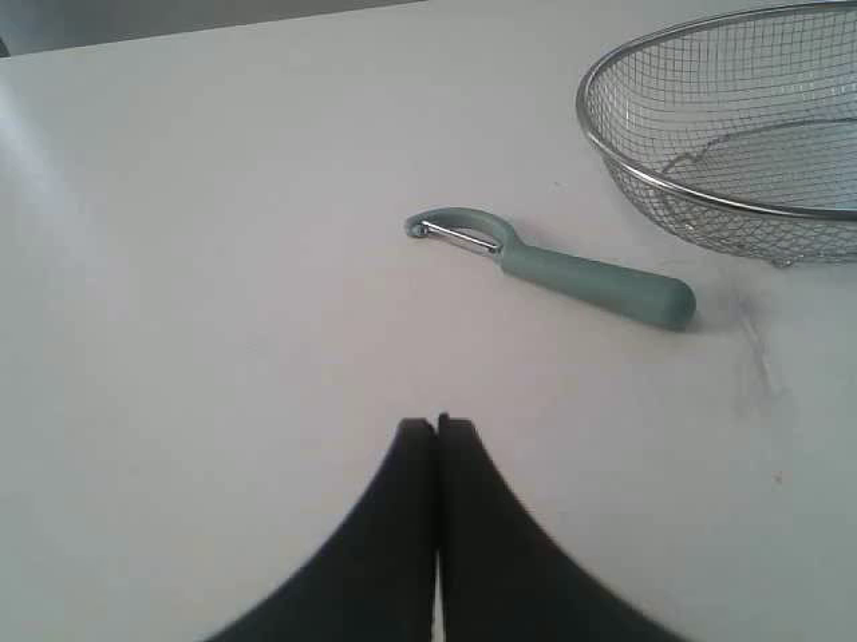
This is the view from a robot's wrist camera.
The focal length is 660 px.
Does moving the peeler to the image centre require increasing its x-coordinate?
No
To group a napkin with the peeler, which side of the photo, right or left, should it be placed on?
Right
